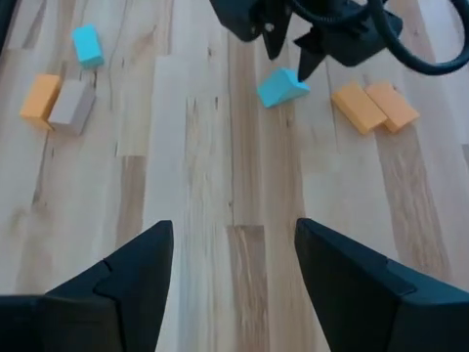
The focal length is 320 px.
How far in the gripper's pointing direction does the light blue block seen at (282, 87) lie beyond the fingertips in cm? Approx. 28.8 centimeters.
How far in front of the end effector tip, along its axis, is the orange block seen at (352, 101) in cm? Approx. 27.6 centimeters.
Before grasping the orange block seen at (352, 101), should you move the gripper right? Yes.
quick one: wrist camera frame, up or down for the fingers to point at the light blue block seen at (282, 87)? Up.
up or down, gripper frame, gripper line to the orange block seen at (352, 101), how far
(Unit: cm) Up: 1.6 centimeters.
